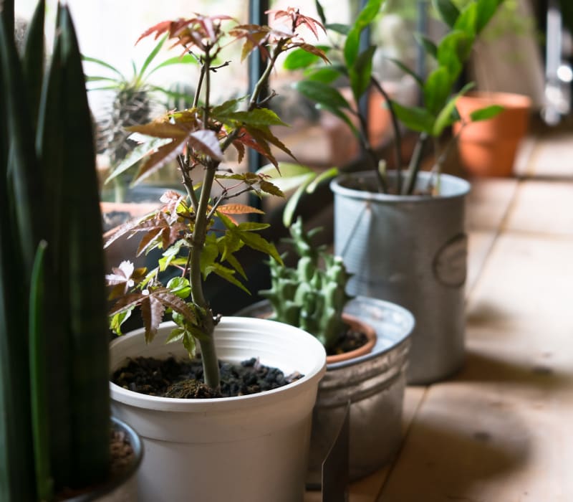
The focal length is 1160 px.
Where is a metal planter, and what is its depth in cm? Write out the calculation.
Pixel: (410, 262)
Edges: (371, 172), (453, 371)
Size in pixels = √((453 - 371)² + (371 - 172)²) = 215 px
True size ≈ 18.7 cm
Depth = focal length · true size / size in pixels = 1160 · 18.7 / 215 = 100.9 cm
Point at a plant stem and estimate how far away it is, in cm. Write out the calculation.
Pixel: (198, 251)
Edges: (206, 50), (209, 386)
Size in pixels = √((209 - 206)² + (386 - 50)²) = 336 px
True size ≈ 20.9 cm
Depth = focal length · true size / size in pixels = 1160 · 20.9 / 336 = 72.2 cm
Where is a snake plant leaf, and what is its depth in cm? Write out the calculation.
Pixel: (84, 271)
Edges: (66, 6), (94, 482)
Size in pixels = √((94 - 66)² + (482 - 6)²) = 477 px
True size ≈ 25.3 cm
Depth = focal length · true size / size in pixels = 1160 · 25.3 / 477 = 61.5 cm
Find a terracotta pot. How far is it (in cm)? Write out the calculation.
Pixel: (492, 133)
Edges: (478, 175), (505, 92)
Size in pixels = √((505 - 478)² + (175 - 92)²) = 87 px
True size ≈ 14.1 cm
Depth = focal length · true size / size in pixels = 1160 · 14.1 / 87 = 188.0 cm
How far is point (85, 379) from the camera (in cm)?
62.2
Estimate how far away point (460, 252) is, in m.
1.03
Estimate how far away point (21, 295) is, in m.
0.62
